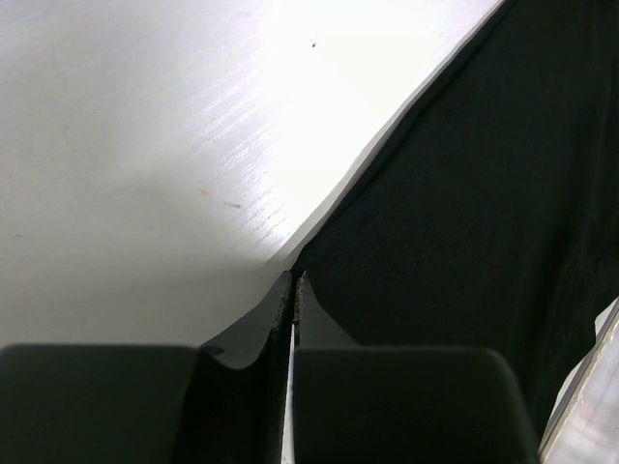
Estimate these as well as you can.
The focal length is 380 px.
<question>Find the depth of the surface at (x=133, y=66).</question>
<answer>The distance between the lens and the surface at (x=133, y=66) is 107 millimetres.</answer>
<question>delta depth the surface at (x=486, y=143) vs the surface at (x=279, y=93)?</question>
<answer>Subtracting the depth of the surface at (x=279, y=93) from that of the surface at (x=486, y=143) gives 74 millimetres.</answer>
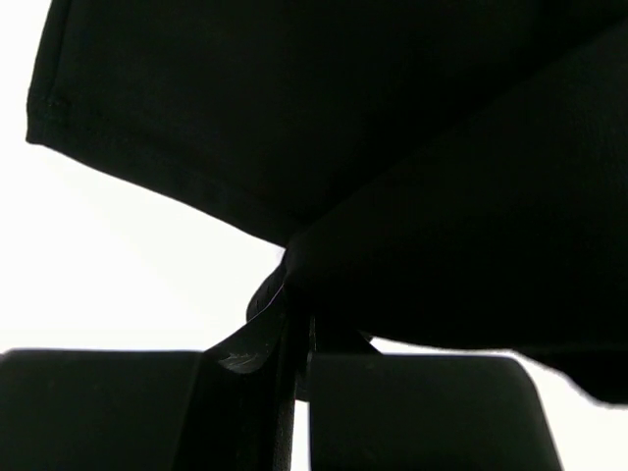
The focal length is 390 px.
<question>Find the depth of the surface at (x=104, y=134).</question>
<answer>The distance between the lens and the surface at (x=104, y=134) is 174 millimetres.</answer>
